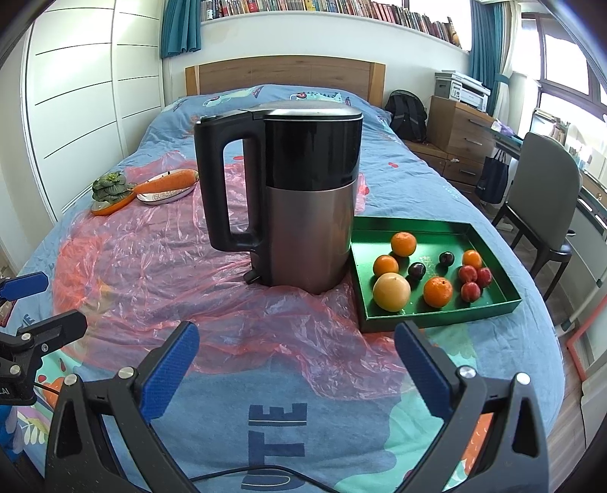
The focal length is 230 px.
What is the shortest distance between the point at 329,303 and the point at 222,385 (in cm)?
16.5

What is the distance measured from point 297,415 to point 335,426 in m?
0.04

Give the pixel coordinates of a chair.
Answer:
(546,197)

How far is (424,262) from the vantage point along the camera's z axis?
14.10 inches

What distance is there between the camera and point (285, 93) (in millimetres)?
1130

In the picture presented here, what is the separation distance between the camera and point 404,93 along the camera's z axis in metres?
1.36

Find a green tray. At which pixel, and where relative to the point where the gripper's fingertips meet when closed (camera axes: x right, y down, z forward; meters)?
(493, 305), offset (0.290, 0.039, 0.117)

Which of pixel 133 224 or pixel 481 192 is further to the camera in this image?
pixel 481 192

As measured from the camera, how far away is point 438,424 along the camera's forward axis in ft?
0.55

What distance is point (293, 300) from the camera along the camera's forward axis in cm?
28.8

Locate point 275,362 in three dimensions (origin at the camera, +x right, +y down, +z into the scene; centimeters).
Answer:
(-2.3, 11.7, 23.2)

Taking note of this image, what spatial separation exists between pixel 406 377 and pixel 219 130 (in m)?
0.30

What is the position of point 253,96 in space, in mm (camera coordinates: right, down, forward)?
(-237, -882, 1069)

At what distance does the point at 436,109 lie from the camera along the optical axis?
1.35 metres

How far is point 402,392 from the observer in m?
0.20

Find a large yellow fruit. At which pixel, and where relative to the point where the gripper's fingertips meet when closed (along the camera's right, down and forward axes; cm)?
[392, 292], offset (11.9, 1.2, 14.4)

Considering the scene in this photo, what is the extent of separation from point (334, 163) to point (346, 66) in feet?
5.63

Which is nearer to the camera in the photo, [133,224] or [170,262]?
[170,262]

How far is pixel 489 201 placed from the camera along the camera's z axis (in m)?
1.25
